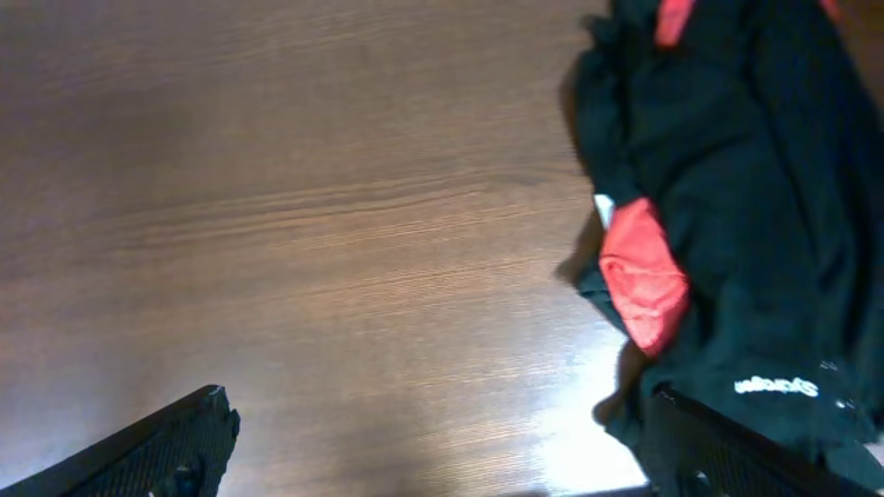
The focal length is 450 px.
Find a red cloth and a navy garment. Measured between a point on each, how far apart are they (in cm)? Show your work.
Red cloth: at (645, 280), depth ~ 41.3 cm
Navy garment: at (728, 126), depth ~ 40.2 cm
Difference in the image plane ~ 15.7 cm
Depth difference = 41.3 - 40.2 = 1.1 cm
Straight-line distance = sqrt(difference in the image plane**2 + depth difference**2) = sqrt(15.7**2 + 1.1**2) = 15.7 cm
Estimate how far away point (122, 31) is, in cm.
45.4
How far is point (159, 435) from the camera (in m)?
0.07
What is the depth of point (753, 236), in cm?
39.6
